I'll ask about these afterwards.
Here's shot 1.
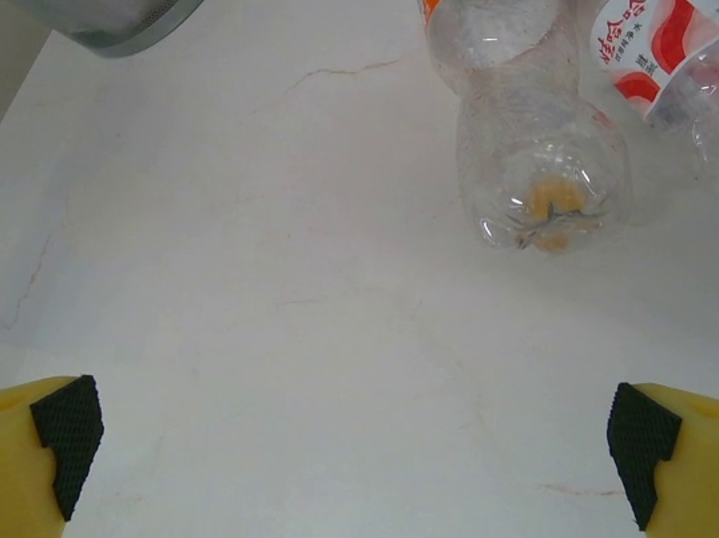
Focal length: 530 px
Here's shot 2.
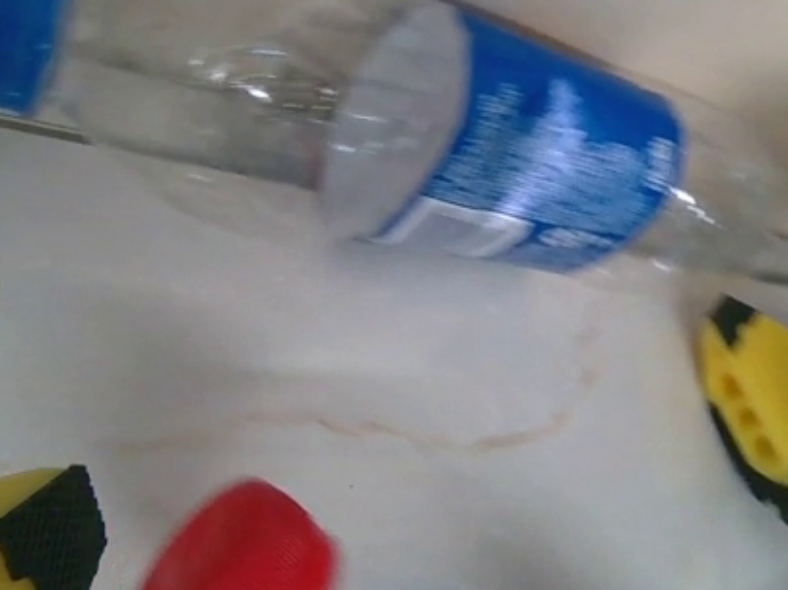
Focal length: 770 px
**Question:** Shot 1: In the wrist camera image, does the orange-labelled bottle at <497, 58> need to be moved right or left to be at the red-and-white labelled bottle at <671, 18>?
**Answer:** right

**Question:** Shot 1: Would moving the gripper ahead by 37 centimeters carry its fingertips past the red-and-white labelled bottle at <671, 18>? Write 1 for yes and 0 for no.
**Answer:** 1

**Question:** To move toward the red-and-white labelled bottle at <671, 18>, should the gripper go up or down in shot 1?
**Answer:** up

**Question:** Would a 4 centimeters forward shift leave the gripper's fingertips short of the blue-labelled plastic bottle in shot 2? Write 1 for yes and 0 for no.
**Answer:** 1

